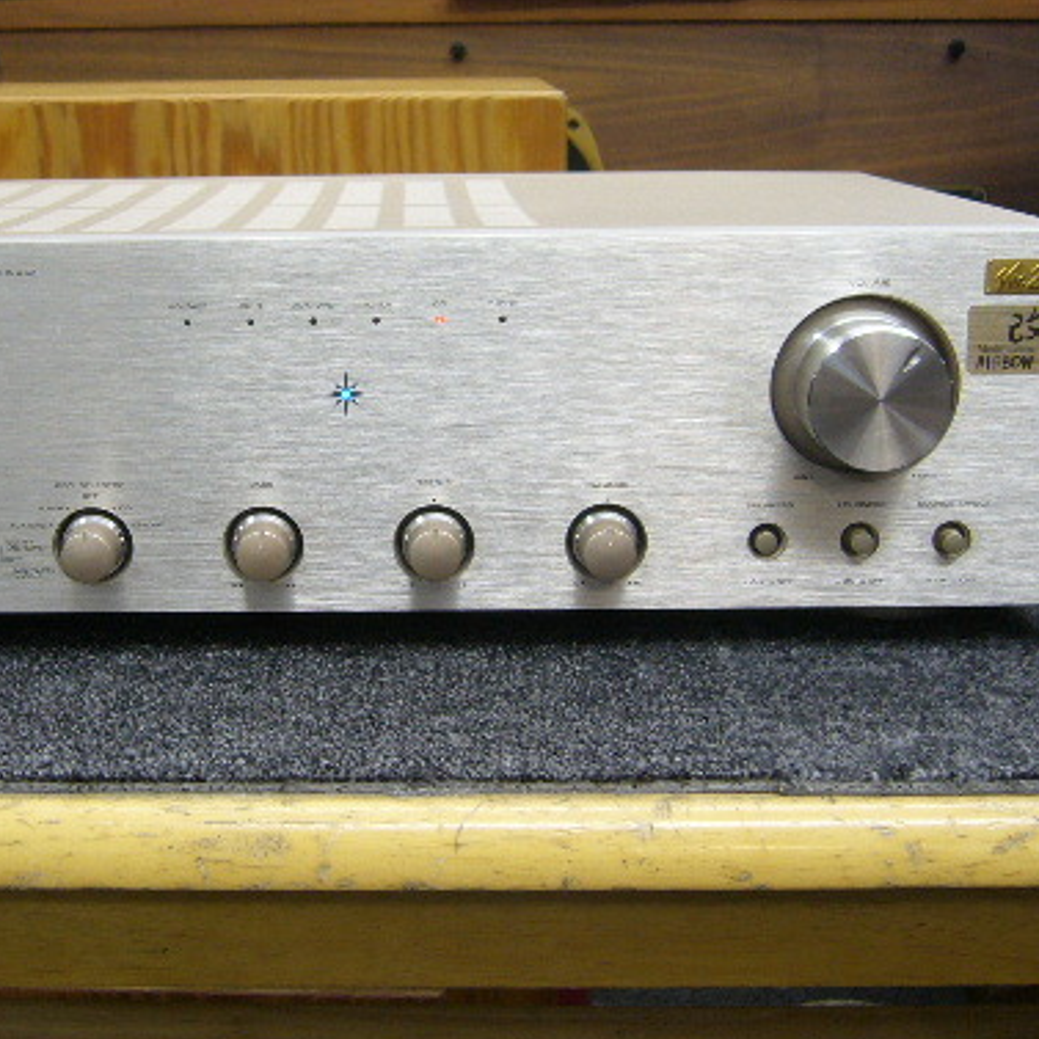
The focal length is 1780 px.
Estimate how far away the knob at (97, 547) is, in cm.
52.4
